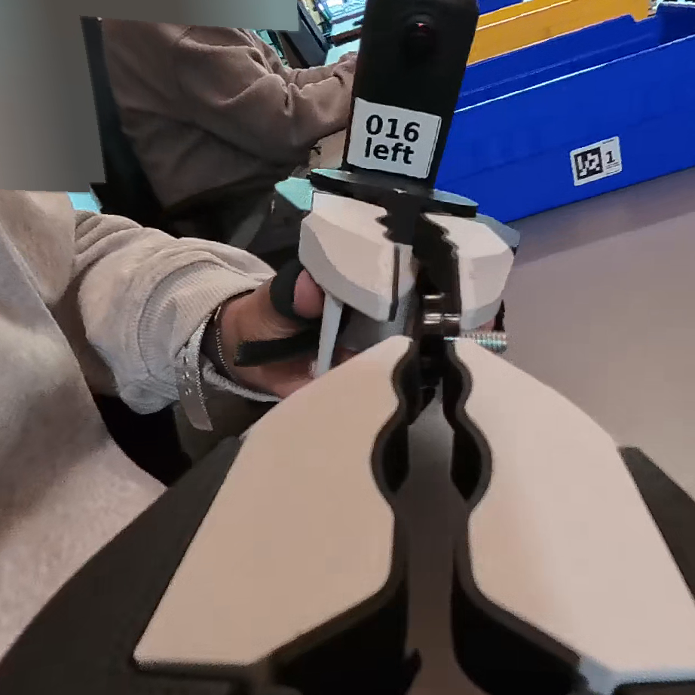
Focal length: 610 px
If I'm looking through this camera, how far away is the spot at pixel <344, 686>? 7.1 centimetres.
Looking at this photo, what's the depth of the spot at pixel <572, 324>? 35.3 centimetres.
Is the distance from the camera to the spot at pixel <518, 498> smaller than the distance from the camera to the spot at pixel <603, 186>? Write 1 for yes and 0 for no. 1
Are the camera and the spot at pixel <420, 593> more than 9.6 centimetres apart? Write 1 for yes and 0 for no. 1
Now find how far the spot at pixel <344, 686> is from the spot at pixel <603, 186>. 50.8 centimetres.
